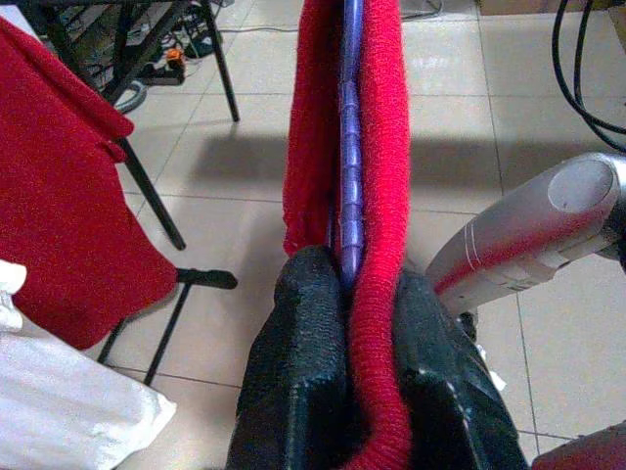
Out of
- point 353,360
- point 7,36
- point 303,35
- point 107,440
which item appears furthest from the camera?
point 107,440

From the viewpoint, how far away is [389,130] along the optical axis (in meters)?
0.076

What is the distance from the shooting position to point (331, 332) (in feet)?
0.200

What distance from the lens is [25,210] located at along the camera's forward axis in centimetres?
62.0

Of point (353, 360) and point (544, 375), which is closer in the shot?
point (353, 360)

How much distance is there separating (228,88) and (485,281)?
3.766 feet

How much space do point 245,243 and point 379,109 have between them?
41.47 inches

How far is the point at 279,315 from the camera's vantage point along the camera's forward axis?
66 mm

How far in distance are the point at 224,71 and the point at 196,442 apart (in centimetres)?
108.0

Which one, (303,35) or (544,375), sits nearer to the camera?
(303,35)

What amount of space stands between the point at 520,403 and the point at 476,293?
1.670 ft

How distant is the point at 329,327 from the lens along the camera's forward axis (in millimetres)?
61

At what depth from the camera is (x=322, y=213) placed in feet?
0.473

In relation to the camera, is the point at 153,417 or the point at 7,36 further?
the point at 153,417

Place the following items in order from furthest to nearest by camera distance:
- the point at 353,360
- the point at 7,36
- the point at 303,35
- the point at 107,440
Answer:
1. the point at 107,440
2. the point at 7,36
3. the point at 303,35
4. the point at 353,360

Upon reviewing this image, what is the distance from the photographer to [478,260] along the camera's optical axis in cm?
44.0

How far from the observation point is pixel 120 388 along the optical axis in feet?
2.507

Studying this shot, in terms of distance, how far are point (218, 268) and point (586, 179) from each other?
35.48 inches

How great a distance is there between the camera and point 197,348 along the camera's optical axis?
95.8 centimetres

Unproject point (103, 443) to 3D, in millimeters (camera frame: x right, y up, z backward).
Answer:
(-408, -392, -753)

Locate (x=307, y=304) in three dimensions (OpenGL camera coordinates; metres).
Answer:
(-0.001, -0.011, -0.064)

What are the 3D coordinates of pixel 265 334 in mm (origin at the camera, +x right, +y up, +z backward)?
(-8, -16, -66)

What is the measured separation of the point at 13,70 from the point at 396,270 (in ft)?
2.093
